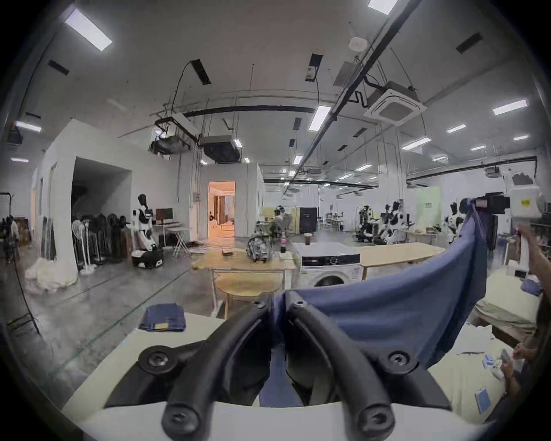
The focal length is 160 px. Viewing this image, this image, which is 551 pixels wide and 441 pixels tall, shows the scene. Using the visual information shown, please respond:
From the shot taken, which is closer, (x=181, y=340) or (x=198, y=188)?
(x=181, y=340)

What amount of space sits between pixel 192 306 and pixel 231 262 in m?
0.978

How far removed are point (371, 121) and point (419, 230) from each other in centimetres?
491.5

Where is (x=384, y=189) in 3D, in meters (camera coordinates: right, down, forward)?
(4.584, -1.345, 5.841)

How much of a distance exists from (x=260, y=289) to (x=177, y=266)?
8.556 feet

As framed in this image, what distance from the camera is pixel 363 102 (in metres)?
2.675

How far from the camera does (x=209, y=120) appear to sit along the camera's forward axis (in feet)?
17.695

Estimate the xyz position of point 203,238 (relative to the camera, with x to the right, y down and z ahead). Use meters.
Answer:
(-2.885, 0.695, 6.090)

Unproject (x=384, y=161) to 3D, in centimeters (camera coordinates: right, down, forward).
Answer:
(460.4, -252.3, 562.5)

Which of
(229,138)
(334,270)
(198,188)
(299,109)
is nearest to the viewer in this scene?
(334,270)

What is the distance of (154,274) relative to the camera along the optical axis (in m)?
2.511

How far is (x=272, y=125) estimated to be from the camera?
685.9 cm

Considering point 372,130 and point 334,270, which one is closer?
point 334,270

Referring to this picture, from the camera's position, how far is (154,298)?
1753mm

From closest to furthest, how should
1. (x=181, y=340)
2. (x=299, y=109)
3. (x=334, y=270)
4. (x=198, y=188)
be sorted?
(x=181, y=340), (x=334, y=270), (x=299, y=109), (x=198, y=188)

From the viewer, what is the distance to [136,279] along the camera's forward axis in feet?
7.074

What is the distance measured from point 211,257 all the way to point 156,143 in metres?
5.099

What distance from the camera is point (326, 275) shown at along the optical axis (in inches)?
54.50

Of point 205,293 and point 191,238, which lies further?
point 191,238

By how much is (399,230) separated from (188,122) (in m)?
6.152

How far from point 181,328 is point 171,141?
18.019 ft

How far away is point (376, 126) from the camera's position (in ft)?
18.786

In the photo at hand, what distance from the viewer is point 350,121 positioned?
588.6cm
